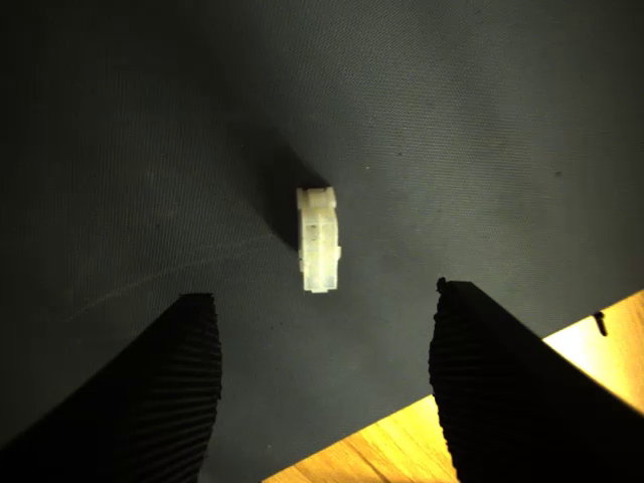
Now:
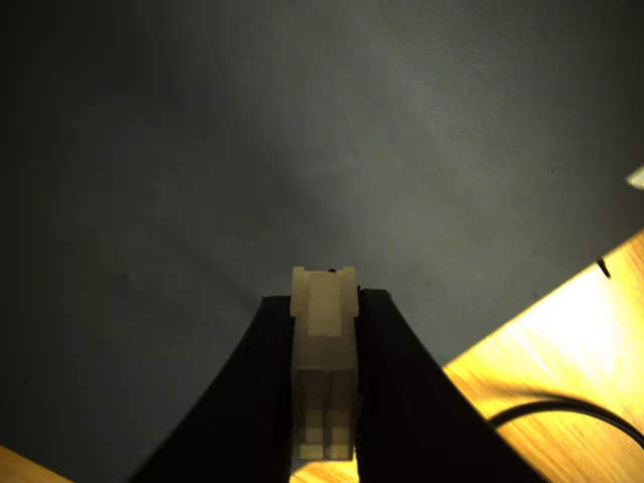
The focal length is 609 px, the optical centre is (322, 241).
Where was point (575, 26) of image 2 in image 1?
[593, 41]
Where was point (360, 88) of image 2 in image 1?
[314, 71]
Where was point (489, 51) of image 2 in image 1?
[483, 53]
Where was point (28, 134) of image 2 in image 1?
out of view
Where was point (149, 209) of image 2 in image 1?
[13, 183]
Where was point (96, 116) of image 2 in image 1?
out of view
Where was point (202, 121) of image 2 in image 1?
[97, 77]
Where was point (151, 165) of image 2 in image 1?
[20, 125]
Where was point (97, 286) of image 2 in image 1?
out of view
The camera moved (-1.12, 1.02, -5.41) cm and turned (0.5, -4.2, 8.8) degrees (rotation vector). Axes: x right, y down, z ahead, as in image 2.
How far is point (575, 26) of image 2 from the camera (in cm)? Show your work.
Match in image 1: (593, 41)
Lens distortion: small
With the camera's turn undone = (593, 41) rotated by (-0.5, 4.2, -8.8) degrees = (612, -4)
Parallax in x = 612 − 575 = 37 px
Pixels from centre = 612 − 322 = 290 px
Depth = (focal length × move right − pixels from centre × move ahead) / parallax = (609 × (-1.12) − 290 × (-5.41)) / 37 = (-682.08 − (-1568.9)) / 37 = 886.82 / 37 = 24.0 cm
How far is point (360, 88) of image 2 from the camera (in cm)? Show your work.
Match in image 1: (314, 71)
Lens distortion: small
With the camera's turn undone = (314, 71) rotated by (-0.5, 4.2, -8.8) degrees = (333, 76)
Parallax in x = 333 − 360 = -27 px
Pixels from centre = 333 − 322 = 11 px
Depth = (focal length × move right − pixels from centre × move ahead) / parallax = (609 × (-1.12) − 11 × (-5.41)) / (-27) = (-682.08 − (-59.51)) / (-27) = -622.57 / (-27) = 23.1 cm
